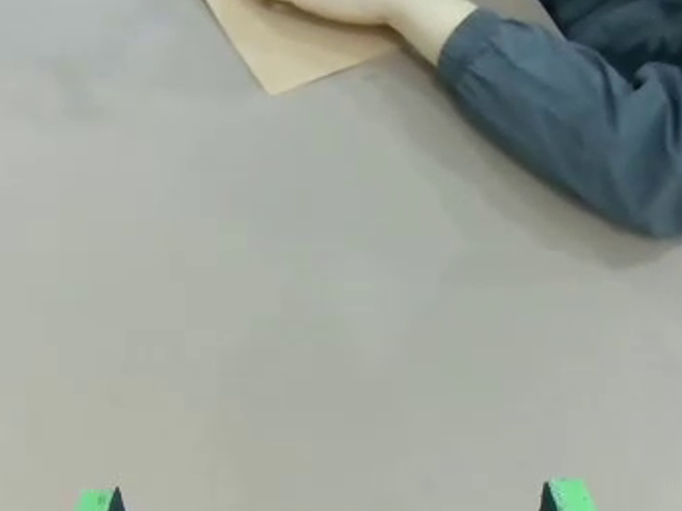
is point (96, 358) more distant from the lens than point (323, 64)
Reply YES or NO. NO
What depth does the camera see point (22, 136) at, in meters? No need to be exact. Its depth is about 0.50 m.
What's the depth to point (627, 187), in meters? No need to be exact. Point (627, 187) sits about 0.47 m away.
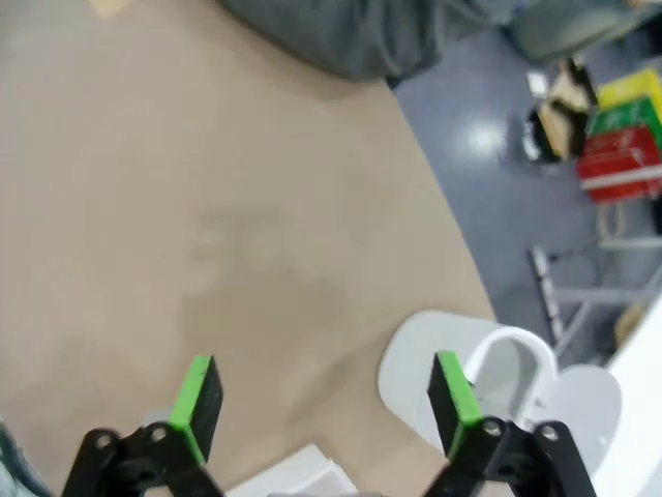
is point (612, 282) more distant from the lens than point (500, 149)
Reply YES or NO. YES
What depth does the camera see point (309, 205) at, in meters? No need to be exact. Its depth is about 0.38 m.
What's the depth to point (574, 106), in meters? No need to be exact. Point (574, 106) sits about 1.62 m away.
